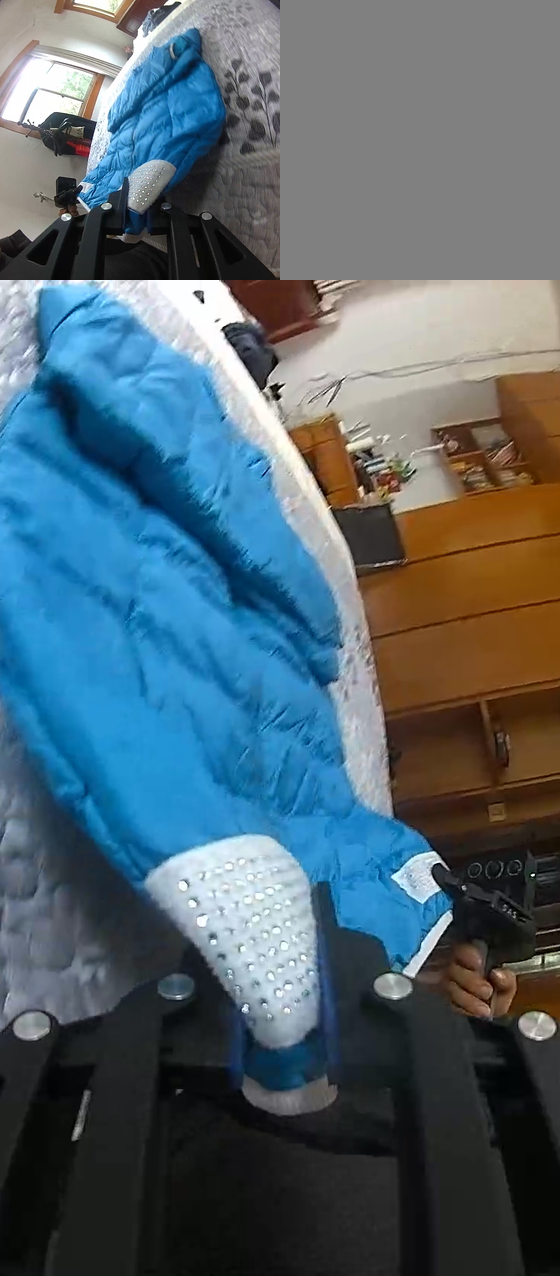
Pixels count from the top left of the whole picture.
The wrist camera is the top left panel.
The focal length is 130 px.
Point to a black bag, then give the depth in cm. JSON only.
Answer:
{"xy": [66, 133], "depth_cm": 147.1}

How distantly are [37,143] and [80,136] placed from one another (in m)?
0.672

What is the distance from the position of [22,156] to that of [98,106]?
1475 mm

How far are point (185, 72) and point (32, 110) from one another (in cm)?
226.9

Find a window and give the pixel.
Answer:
(49, 90)

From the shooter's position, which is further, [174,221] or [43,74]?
[43,74]

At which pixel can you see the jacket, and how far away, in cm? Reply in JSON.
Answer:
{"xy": [168, 112], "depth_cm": 26.5}

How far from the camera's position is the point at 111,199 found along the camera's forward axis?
0.089 meters

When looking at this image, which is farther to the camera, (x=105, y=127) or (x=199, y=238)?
(x=105, y=127)

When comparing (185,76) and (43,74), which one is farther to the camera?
(43,74)

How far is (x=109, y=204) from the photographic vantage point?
3.17 inches

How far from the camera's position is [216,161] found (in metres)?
0.176

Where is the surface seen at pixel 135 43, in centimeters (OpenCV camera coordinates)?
(-6.6, -193.1, 213.2)

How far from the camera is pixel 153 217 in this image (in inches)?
2.90

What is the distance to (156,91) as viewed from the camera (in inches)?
12.32

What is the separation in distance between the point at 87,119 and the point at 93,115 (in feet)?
1.293

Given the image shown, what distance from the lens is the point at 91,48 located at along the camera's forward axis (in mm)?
2332

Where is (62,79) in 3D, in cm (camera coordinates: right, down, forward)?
(-144.6, -117.5, 199.4)

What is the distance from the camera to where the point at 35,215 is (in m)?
1.073

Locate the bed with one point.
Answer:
(265, 183)

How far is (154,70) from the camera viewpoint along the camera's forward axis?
32.4 cm
